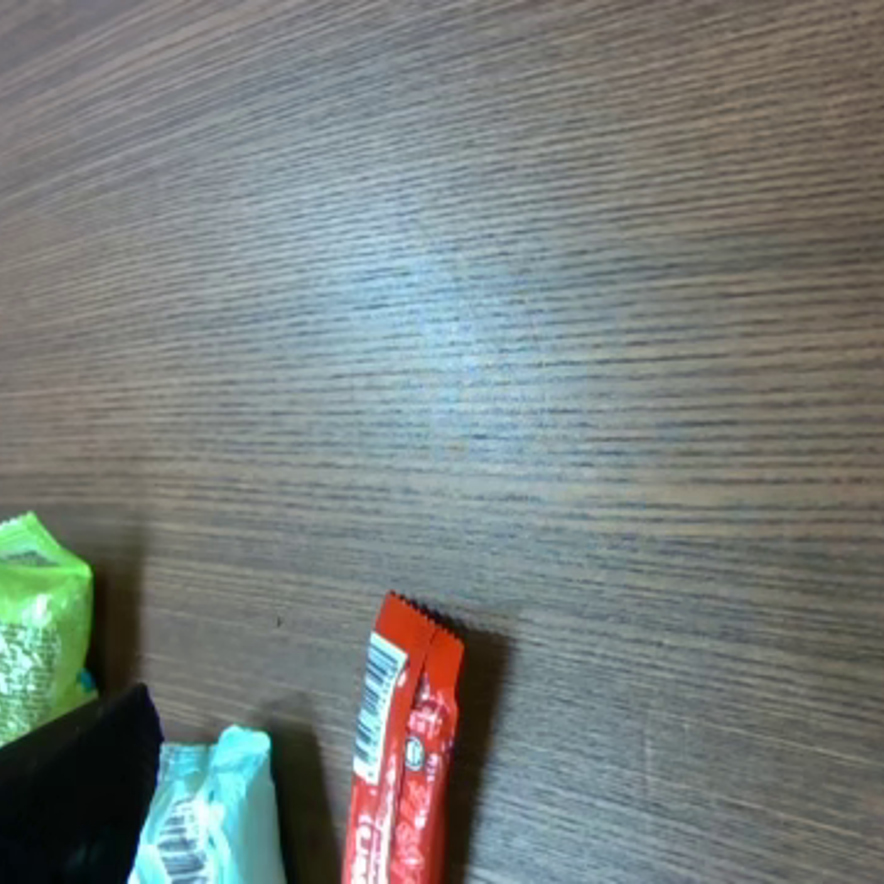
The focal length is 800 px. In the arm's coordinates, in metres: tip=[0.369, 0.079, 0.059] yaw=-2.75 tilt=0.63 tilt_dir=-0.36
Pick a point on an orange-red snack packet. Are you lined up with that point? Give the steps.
Orange-red snack packet: at (408, 713)
Going straight down, the gripper lands at: (707, 612)
Gap right in the image ≈ -0.067 m
Gap up in the image ≈ -0.029 m
Image right, in the arm's axes = (cos(yaw), sin(yaw)) = (cos(-2.75), sin(-2.75)) = (-0.924, -0.382)
Image up, in the arm's axes = (-sin(yaw), cos(yaw)) = (0.382, -0.924)
Move = gap right × image right + gap up × image up = -0.067 × (-0.924, -0.382) + (-0.029) × (0.382, -0.924) = (0.051, 0.052) m
New position = tip + move = (0.369, 0.079) + (0.051, 0.052) = (0.420, 0.131) m
Distance to move = √(0.051² + 0.052²) = 0.073 m
Lined up (within 0.02 m)? 0.073 ≥ 0.02, so no
